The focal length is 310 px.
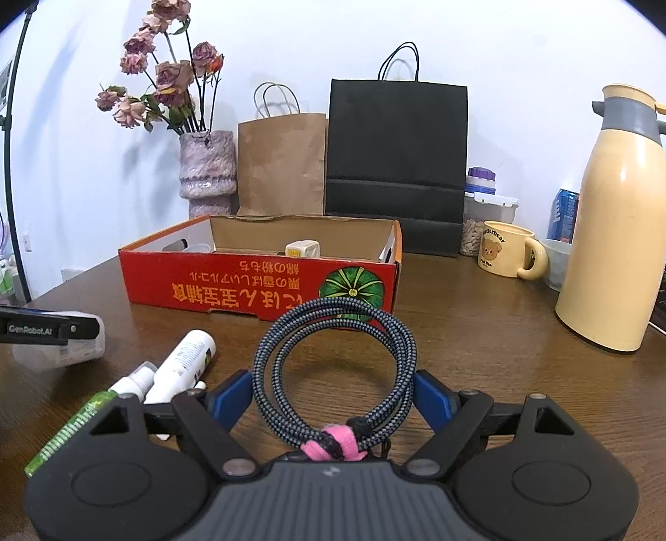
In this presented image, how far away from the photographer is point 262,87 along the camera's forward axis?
0.631 meters

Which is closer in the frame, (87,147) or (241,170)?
(241,170)

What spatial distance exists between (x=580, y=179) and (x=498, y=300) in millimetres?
475

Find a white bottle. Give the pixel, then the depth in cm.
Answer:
(182,366), 19.4 cm

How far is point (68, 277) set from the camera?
3.184ft

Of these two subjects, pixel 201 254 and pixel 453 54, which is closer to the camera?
pixel 201 254

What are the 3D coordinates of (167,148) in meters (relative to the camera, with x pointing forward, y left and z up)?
(0.725, 0.447, 0.344)

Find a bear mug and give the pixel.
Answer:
(507, 254)

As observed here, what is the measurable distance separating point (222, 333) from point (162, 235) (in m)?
0.213

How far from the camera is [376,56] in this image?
56.1 centimetres

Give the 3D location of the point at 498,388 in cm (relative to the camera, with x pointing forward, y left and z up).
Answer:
(21.3, -13.3, -9.2)

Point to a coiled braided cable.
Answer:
[336,355]

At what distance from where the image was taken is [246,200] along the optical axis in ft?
2.204

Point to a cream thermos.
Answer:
(615, 233)

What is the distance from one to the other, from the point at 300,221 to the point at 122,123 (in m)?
0.444

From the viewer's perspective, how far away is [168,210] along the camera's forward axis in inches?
30.88

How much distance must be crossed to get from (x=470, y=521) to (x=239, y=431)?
0.170m

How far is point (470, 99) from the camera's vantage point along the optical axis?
1.816 ft

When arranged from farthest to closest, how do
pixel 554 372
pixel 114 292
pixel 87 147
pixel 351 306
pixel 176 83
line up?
1. pixel 87 147
2. pixel 176 83
3. pixel 114 292
4. pixel 554 372
5. pixel 351 306

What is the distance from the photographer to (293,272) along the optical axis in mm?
283

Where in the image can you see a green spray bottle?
[79,423]

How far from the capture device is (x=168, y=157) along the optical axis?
2.407ft

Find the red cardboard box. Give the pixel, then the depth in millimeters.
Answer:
[260, 283], 294 millimeters
